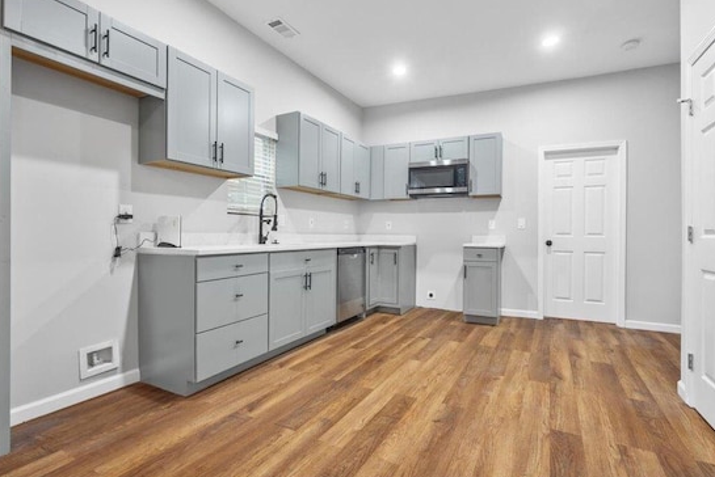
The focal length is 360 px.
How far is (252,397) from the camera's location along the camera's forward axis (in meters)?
2.31

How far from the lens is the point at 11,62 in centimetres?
184

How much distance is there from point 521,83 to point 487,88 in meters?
0.42

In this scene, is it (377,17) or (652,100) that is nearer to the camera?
(377,17)

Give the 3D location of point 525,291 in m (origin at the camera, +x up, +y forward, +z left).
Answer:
(-0.67, 4.39, -2.12)

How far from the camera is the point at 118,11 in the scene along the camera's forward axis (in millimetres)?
2420

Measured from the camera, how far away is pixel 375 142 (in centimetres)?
542

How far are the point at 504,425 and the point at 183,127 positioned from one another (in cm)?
278

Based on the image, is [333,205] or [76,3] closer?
[76,3]

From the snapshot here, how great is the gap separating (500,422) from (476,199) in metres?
3.21

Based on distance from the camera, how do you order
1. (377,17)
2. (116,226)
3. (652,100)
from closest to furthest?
(116,226) < (377,17) < (652,100)

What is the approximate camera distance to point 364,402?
2219 millimetres

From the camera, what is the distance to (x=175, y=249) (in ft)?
7.86

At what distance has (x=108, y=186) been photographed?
94.9 inches

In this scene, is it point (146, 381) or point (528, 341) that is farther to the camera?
point (528, 341)

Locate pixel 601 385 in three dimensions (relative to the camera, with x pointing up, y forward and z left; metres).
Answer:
(-1.02, 2.42, -1.70)

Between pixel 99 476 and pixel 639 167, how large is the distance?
5.17m

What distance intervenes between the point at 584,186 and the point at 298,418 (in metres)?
4.08

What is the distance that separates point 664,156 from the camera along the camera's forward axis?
3.74 m

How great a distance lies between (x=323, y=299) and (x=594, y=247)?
3.25 metres

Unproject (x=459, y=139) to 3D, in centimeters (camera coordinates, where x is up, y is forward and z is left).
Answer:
(127, 449, -132)

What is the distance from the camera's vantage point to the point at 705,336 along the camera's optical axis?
1.95m

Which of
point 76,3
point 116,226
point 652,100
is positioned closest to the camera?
point 76,3
